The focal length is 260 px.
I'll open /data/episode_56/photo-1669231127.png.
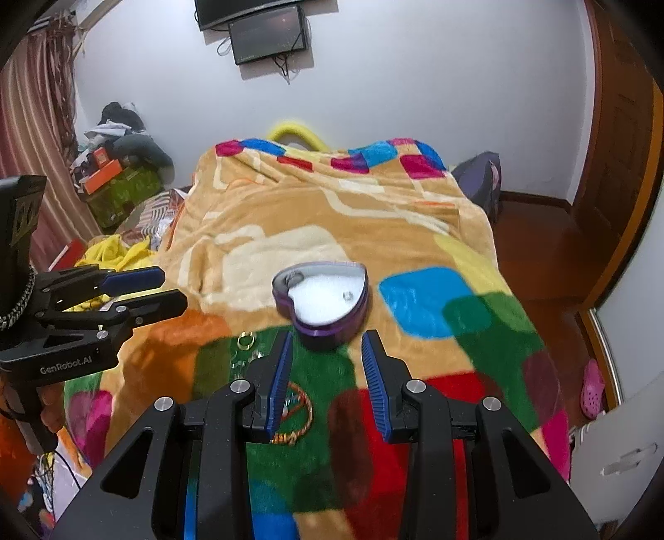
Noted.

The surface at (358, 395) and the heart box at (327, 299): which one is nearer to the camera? The surface at (358, 395)
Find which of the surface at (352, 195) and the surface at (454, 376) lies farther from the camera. The surface at (352, 195)
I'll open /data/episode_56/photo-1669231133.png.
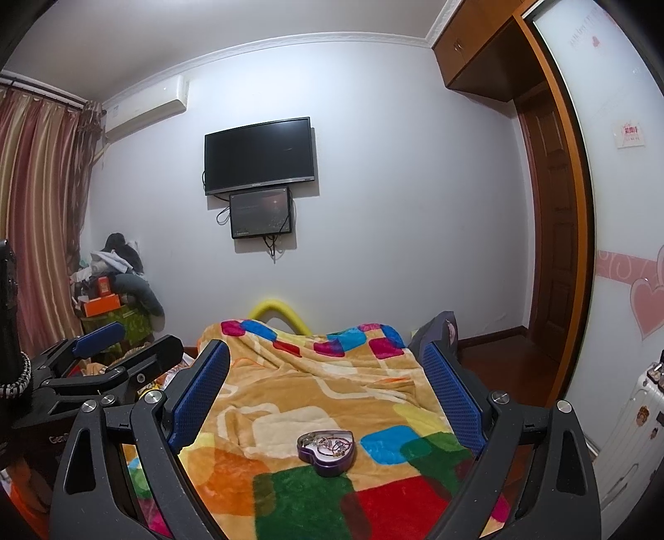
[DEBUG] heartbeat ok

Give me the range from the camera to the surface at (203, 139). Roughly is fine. 151 centimeters
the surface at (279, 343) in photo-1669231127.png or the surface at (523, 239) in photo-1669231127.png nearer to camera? The surface at (279, 343) in photo-1669231127.png
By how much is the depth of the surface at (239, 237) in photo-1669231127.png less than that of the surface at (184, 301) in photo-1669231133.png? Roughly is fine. 130 centimeters
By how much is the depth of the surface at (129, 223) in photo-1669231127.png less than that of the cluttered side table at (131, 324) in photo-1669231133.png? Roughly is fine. 46 centimeters
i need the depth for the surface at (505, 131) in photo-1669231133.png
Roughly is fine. 147 centimeters
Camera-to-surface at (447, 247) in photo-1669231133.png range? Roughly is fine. 163 centimeters
